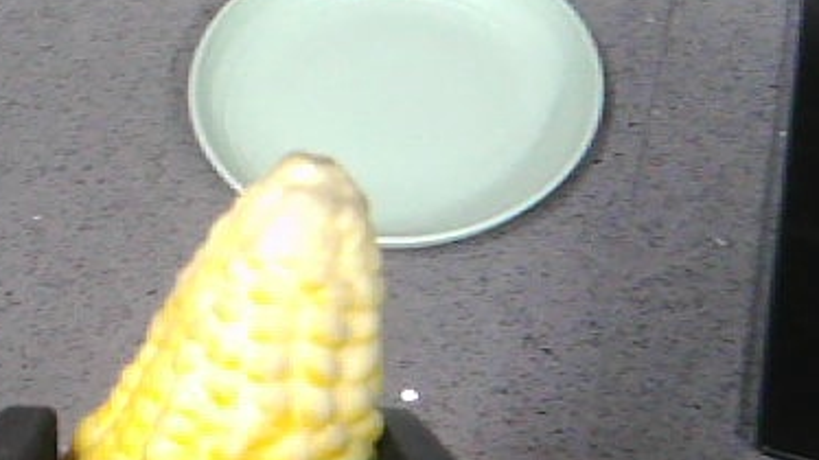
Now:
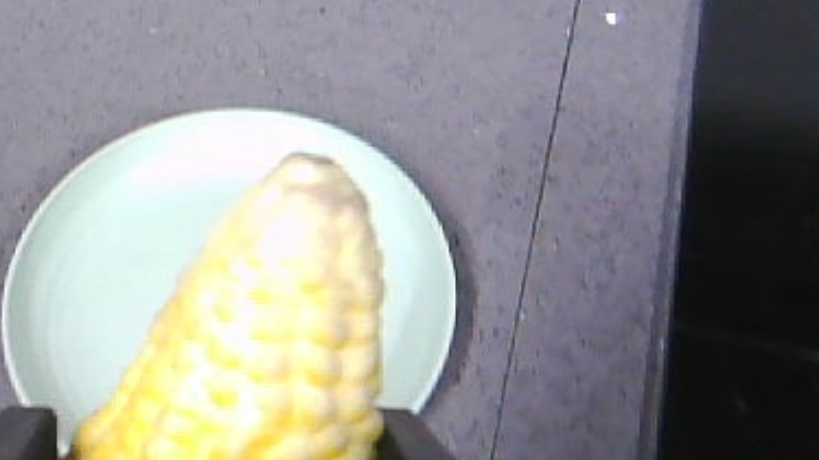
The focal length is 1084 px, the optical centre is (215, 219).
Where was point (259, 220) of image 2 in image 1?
moved
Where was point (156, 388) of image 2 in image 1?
moved
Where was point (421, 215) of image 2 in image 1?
[569, 26]
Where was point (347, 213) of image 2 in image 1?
moved
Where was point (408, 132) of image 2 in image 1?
out of view
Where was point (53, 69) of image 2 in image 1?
out of view
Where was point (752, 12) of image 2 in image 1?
out of view
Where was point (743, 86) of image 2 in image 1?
out of view
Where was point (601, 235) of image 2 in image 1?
[726, 49]
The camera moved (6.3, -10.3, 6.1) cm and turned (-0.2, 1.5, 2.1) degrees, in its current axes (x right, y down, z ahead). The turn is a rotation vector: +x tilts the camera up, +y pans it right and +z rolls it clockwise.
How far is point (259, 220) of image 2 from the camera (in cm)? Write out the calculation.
Same point in image 1: it moved, so can't triangulate
Depth ≈ 10.8 cm
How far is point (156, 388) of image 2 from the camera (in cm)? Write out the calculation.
Same point in image 1: it moved, so can't triangulate
Depth ≈ 10.6 cm
